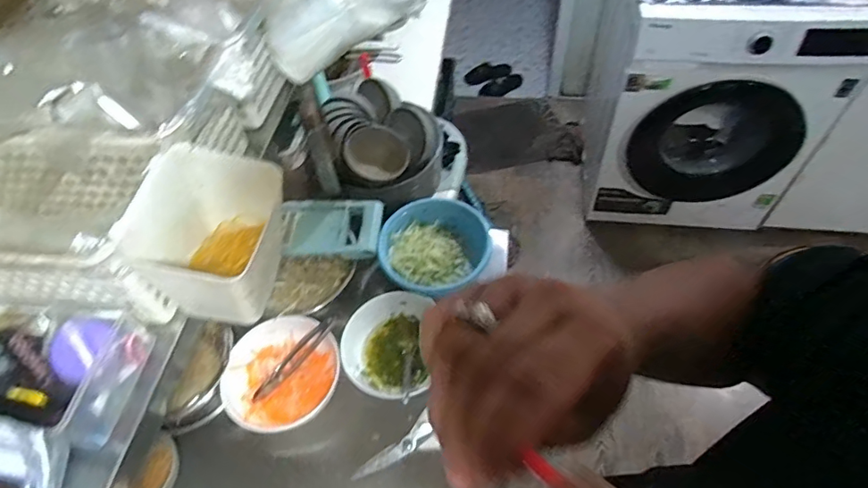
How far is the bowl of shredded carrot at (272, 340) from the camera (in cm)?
79.6
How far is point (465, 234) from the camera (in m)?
0.89
